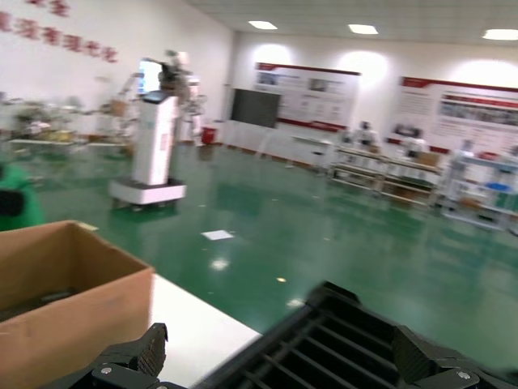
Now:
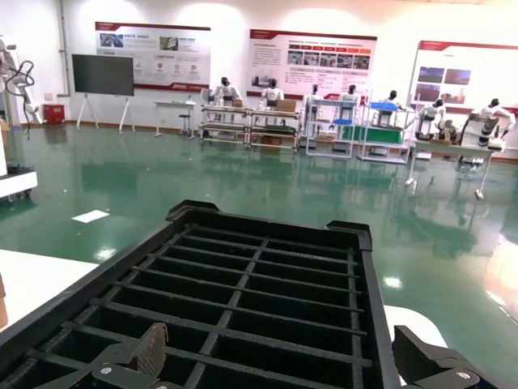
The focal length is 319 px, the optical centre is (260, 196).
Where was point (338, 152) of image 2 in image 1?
[485, 220]
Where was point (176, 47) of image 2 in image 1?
[323, 88]
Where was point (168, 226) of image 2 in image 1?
[304, 308]
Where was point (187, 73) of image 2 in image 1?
[328, 113]
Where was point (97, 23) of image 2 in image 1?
[260, 64]
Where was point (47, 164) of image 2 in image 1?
[193, 179]
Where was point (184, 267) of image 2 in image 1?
[316, 371]
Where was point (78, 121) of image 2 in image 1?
[224, 144]
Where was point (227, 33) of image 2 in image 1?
[376, 79]
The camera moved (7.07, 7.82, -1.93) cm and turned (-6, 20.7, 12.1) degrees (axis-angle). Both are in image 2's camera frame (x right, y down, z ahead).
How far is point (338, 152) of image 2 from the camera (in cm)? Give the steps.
Same point in image 1: (485, 220)
Lens distortion: small
Corrected for the turn = (485, 220) rotated by (6, -20.7, -12.1) degrees = (340, 156)
Disparity in y = 156 - 152 = 4 px, too small to triangulate
Depth ≈ 591.9 cm
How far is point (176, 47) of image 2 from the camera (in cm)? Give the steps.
Same point in image 1: (323, 88)
Lens distortion: small
Corrected for the turn = (323, 88) rotated by (6, -20.7, -12.1) degrees = (178, 49)
Disparity in x = 178 - 176 = 2 px, too small to triangulate
Depth ≈ 631.4 cm
